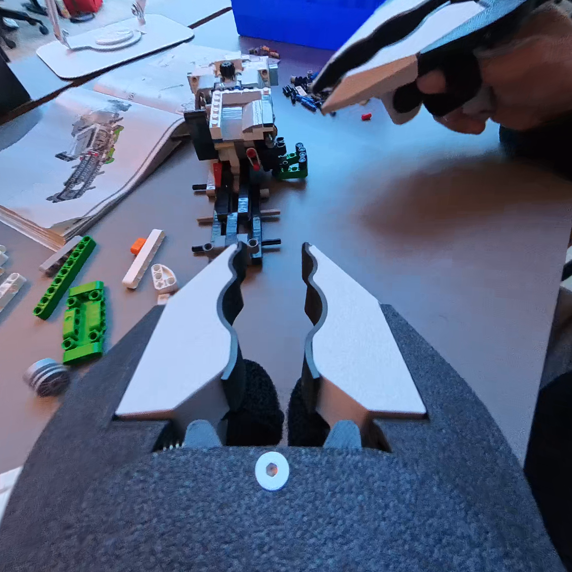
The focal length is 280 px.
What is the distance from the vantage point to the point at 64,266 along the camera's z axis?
207 mm

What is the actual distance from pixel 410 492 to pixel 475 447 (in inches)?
0.81

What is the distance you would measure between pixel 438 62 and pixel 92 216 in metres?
0.282

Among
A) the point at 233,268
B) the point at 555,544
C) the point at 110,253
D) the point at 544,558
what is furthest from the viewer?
the point at 110,253

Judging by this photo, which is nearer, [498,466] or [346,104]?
[498,466]

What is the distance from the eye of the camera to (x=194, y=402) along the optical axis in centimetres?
6.5

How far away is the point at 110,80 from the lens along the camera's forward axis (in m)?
0.341

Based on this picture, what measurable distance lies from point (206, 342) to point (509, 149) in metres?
0.345

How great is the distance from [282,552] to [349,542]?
1.0 centimetres

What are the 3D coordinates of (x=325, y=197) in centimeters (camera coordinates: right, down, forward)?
(3.5, -8.0, 24.8)

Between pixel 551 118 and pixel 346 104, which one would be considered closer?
pixel 346 104

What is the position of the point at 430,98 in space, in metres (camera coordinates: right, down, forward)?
(0.106, -0.139, 0.204)

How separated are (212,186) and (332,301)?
196 millimetres

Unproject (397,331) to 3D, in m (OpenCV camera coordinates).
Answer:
(0.034, 0.014, 0.087)

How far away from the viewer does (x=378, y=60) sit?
0.181 metres

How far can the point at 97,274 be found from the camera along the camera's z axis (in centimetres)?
21.1

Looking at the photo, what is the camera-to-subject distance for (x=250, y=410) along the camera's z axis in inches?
6.24

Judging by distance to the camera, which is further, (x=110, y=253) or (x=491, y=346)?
(x=110, y=253)

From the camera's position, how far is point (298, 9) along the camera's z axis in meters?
0.376

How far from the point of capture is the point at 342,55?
20.3 cm

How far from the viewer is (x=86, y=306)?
0.642ft

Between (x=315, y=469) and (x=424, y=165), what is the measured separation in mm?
291

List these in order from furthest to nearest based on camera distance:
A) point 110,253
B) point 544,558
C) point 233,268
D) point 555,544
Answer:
1. point 110,253
2. point 555,544
3. point 233,268
4. point 544,558
